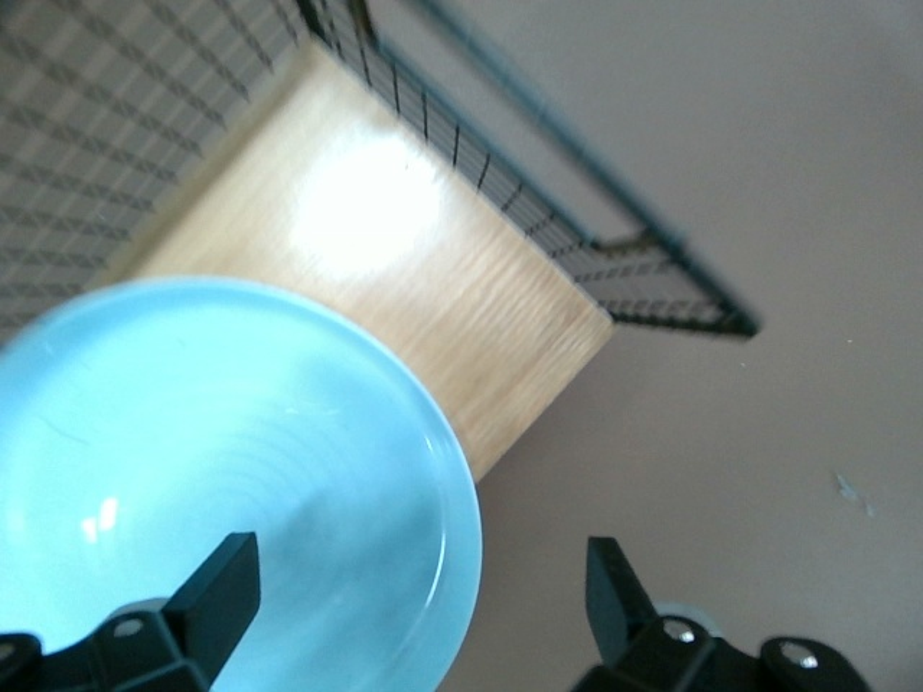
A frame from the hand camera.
> Is the tool tip left of the light-blue plate at (x=188, y=411)?
no
> How far past the fingertips, in the pointing direction, is the light-blue plate at (x=188, y=411)?
4.4 cm
> How much should the hand move up or down, in its own frame, to line up with the light-blue plate at (x=188, y=411)?
3.2 cm up
